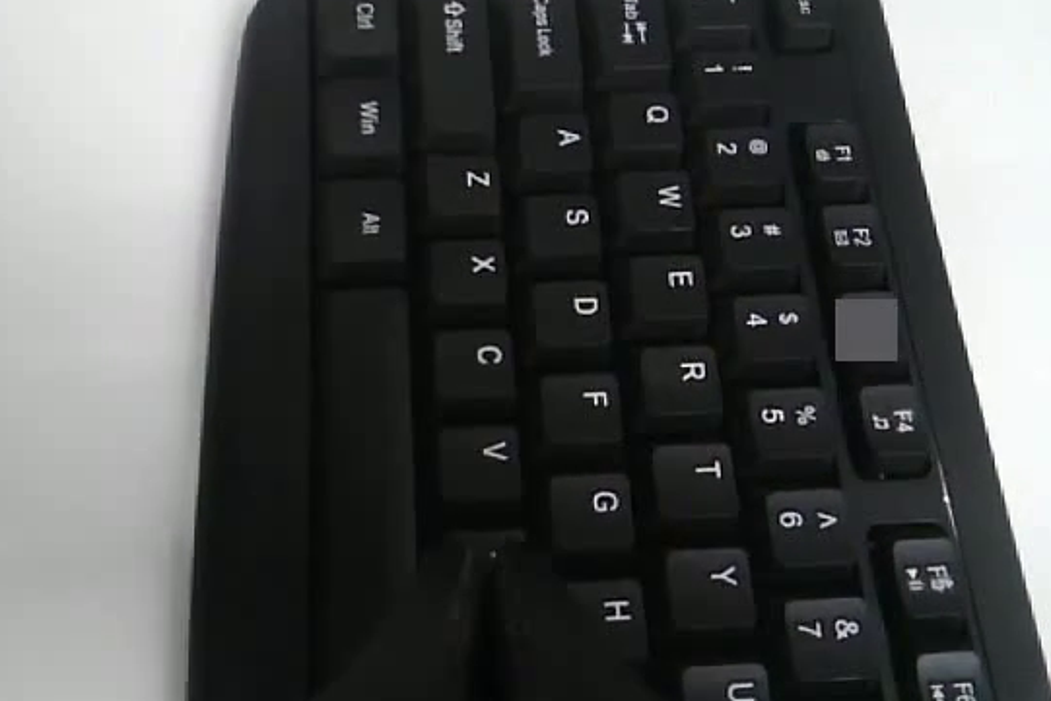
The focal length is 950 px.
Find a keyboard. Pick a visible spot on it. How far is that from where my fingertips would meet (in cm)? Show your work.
Where the fingertips would meet: at (484, 662), depth ≈ 12.0 cm
Keyboard: at (579, 272), depth ≈ 18.6 cm
Ahead = object depth - fingertip depth = 18.6 - 12.0 = 6.6 cm
Right of the fingertips ≈ 1.9 cm
Down from the fingertips ≈ -5.7 cm
Straight-line distance = √(ahead² + right² + down²) = √(6.6² + 1.9² + (-5.7)²) = 8.9 cm
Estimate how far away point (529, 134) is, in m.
0.193
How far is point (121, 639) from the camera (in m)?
0.172
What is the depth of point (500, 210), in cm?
18.7
